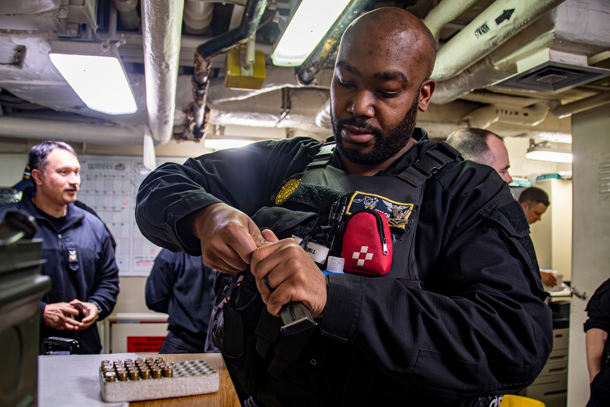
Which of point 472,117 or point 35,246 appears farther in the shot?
point 472,117

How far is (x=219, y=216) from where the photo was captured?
1039mm

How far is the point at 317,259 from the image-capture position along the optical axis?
109 centimetres

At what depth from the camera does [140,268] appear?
16.9 feet

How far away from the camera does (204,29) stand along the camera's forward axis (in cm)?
333

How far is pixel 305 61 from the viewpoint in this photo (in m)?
3.06

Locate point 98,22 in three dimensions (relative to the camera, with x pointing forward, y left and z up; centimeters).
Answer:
(282, 129, 113)

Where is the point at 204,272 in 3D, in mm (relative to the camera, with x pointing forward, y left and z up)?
(3312, 736, -505)

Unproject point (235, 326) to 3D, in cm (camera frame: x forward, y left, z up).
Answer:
(115, 18, -31)

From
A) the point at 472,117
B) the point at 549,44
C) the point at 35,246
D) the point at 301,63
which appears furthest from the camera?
the point at 472,117

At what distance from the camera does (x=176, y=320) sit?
3262mm

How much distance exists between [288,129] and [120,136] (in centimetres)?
208

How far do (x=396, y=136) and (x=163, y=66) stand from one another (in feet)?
5.80

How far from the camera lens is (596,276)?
366 centimetres

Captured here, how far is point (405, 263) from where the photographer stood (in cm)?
108

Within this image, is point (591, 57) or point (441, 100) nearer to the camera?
point (591, 57)

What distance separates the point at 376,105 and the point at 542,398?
495cm

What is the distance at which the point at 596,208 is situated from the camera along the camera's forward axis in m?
3.69

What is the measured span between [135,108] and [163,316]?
96.3 inches

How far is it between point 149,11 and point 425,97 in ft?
4.13

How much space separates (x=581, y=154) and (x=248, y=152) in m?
3.50

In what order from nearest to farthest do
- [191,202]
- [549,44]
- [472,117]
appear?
1. [191,202]
2. [549,44]
3. [472,117]
